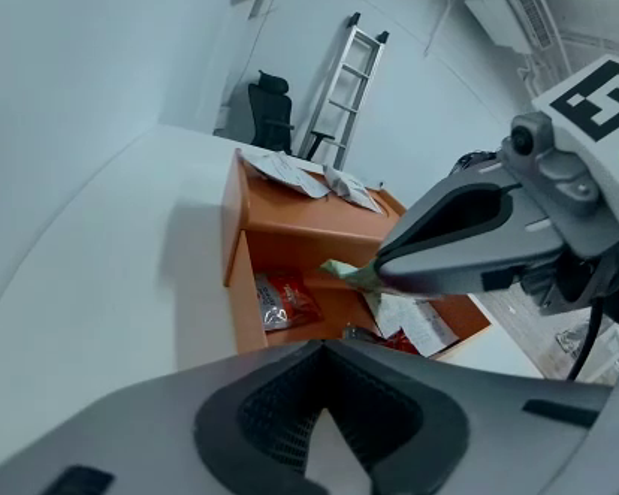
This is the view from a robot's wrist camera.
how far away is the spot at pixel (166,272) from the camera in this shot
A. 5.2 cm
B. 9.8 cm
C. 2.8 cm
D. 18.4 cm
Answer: D. 18.4 cm
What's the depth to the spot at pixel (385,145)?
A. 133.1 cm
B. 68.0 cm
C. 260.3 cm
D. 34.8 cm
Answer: C. 260.3 cm
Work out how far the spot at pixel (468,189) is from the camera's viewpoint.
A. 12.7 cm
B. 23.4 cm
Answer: A. 12.7 cm
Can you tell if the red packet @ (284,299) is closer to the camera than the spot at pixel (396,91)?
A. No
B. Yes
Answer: B. Yes
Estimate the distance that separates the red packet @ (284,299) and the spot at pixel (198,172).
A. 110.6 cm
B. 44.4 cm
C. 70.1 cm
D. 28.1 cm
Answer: D. 28.1 cm
